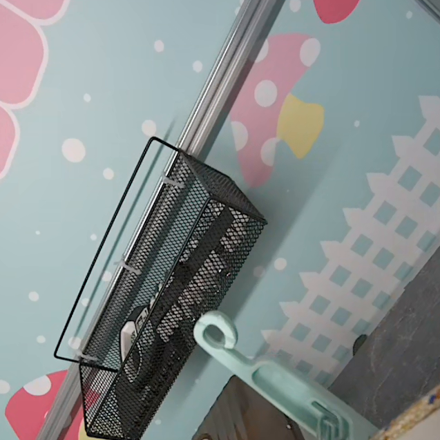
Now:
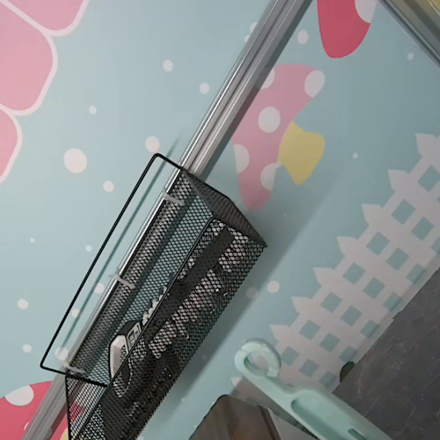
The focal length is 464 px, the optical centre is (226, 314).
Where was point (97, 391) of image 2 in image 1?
[111, 377]
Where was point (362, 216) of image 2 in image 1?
[367, 186]
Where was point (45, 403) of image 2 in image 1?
[62, 391]
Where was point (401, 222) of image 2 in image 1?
[408, 189]
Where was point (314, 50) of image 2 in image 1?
[308, 17]
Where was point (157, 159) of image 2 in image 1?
[154, 143]
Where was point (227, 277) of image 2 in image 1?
[229, 257]
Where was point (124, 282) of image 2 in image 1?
[130, 268]
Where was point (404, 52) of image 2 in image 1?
[402, 12]
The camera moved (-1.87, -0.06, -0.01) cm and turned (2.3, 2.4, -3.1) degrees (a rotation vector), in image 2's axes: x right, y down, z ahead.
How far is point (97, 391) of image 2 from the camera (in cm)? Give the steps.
Match in image 1: (111, 377)
Lens distortion: small, but non-square pixels can throw off triangulation
Depth by eye ≈ 75.2 cm
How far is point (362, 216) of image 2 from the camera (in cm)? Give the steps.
Match in image 1: (367, 186)
Lens distortion: small, but non-square pixels can throw off triangulation
Depth by eye ≈ 74.2 cm
